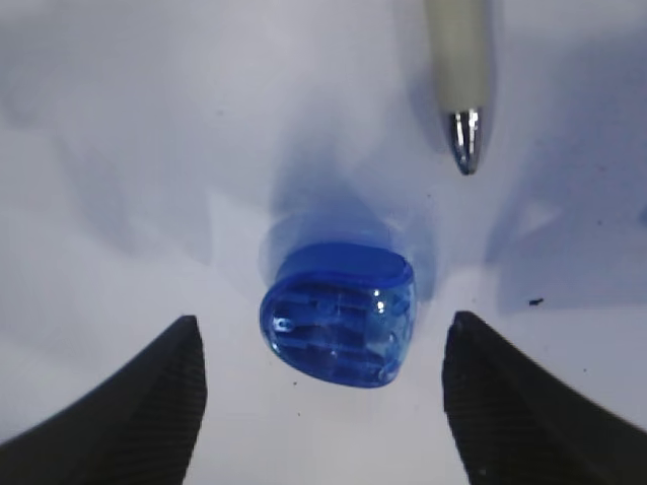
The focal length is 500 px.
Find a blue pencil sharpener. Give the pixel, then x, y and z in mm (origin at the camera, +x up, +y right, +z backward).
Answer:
(339,319), at (-19, 4, -127)

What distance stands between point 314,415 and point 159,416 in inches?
3.50

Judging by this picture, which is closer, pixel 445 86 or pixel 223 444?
pixel 445 86

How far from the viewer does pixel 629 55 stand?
10.4cm

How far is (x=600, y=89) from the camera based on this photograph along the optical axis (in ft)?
0.353

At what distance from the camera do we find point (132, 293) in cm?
16.4

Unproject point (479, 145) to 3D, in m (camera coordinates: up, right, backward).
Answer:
(0.022, 0.036, -0.113)

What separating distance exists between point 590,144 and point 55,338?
0.592 feet

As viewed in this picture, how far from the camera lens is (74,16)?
0.125 meters

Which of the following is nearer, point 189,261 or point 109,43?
point 109,43

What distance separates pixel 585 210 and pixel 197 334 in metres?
0.096

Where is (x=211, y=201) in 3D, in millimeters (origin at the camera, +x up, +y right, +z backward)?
(12, -32, -141)

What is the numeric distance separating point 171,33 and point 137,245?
6.5cm

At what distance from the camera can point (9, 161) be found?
0.150 m

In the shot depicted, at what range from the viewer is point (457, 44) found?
0.332ft

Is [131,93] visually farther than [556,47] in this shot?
Yes

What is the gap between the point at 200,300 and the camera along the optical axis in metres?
0.159

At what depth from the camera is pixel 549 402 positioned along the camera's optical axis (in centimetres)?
8.0
